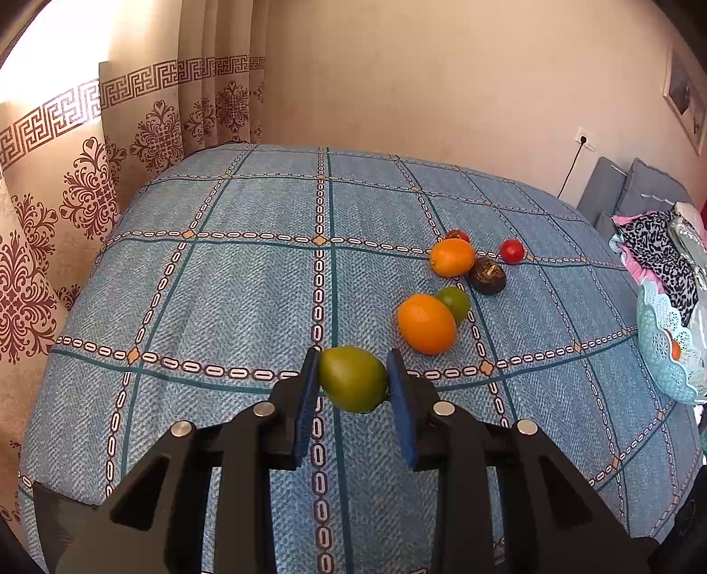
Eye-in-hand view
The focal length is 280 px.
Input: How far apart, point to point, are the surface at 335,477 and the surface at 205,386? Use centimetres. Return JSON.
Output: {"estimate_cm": 9.1}
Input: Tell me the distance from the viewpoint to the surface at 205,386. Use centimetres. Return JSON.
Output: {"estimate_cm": 14.2}
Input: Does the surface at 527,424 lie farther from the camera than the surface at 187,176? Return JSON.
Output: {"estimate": false}
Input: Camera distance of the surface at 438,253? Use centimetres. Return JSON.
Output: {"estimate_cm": 23.7}
